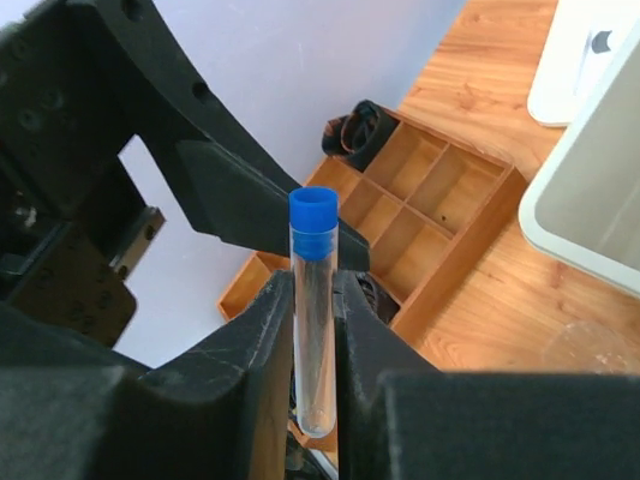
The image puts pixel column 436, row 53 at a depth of 70.0 cm.
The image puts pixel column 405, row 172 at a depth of 64.0 cm.
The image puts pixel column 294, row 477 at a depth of 53.1 cm.
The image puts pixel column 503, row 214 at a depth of 51.2 cm.
